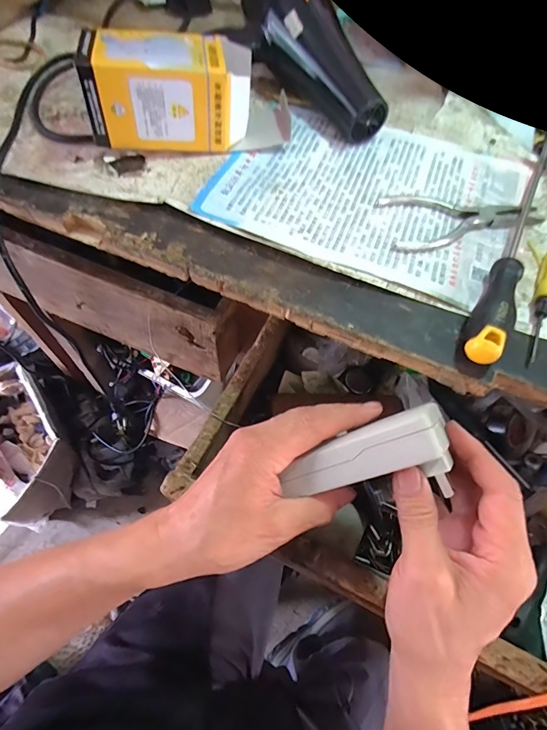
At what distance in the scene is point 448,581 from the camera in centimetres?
20.9

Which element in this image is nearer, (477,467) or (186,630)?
(477,467)

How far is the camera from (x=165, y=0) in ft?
1.600

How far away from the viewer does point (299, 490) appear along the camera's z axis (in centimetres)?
25.8

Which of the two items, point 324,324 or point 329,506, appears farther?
point 324,324

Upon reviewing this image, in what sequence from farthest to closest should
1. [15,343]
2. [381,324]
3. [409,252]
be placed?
1. [15,343]
2. [409,252]
3. [381,324]

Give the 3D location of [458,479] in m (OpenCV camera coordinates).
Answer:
(0.134, 0.083, 0.276)

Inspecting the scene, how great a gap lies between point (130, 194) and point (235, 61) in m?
0.157

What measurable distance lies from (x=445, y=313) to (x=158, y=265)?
233mm

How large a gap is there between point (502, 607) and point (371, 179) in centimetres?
35.2

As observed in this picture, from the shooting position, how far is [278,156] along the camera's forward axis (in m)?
0.374

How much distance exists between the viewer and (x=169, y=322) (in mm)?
394

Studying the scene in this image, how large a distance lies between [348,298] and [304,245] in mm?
61

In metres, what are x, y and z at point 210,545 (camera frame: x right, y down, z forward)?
(-0.039, 0.112, 0.235)

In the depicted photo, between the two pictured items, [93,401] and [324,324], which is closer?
[324,324]

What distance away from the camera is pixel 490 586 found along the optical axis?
0.209 metres

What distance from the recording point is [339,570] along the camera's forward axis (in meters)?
0.282

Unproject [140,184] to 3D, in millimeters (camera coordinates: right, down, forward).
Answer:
(-119, -162, 340)

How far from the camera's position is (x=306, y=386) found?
43.7cm

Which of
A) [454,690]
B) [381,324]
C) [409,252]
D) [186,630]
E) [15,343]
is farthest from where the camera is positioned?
[15,343]

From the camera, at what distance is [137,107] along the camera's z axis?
1.057 ft

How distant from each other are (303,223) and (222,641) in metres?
0.458

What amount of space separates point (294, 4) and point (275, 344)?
1.099 feet
